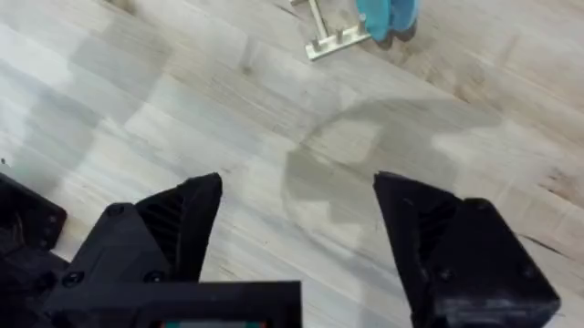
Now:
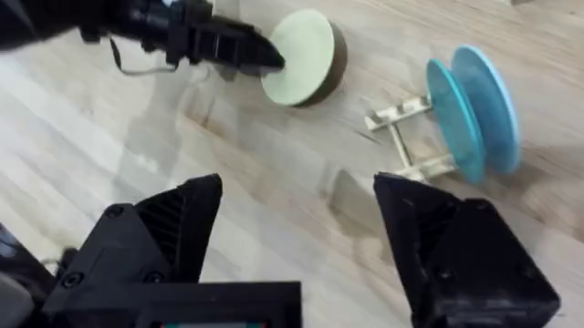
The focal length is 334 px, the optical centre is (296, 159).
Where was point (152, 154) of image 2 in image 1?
[50, 36]
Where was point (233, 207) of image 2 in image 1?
[152, 90]
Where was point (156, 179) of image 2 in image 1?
[59, 64]
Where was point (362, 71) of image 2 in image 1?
out of view
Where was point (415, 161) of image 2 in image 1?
[332, 33]
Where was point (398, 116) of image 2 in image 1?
out of view
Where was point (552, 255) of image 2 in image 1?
[437, 111]
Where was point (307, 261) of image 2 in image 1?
[232, 136]
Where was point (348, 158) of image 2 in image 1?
[269, 34]
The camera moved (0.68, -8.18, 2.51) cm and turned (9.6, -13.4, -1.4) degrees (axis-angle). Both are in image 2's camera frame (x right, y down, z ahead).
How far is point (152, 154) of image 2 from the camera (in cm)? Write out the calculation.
Same point in image 1: (50, 36)
Lens distortion: small
Corrected for the turn = (50, 36) rotated by (-9.6, 13.4, 1.4) degrees = (164, 103)
Parallax in y = 103 - 154 = -51 px
Pixels from centre = 103 - 159 = -56 px
Depth = (focal length × move down - pixels from centre × move ahead) / parallax = (334 × (-8.18) - (-56) × 2.51) / (-51) = (-2732.12 - (-140.56)) / (-51) = -2591.56 / (-51) = 50.8 cm
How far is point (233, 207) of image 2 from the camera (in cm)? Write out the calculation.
Same point in image 1: (152, 90)
Lens distortion: small
Corrected for the turn = (152, 90) rotated by (-9.6, 13.4, 1.4) degrees = (240, 148)
Parallax in y = 148 - 207 = -59 px
Pixels from centre = 148 - 159 = -11 px
Depth = (focal length × move down - pixels from centre × move ahead) / parallax = (334 × (-8.18) - (-11) × 2.51) / (-59) = (-2732.12 - (-27.61)) / (-59) = -2704.51 / (-59) = 45.8 cm
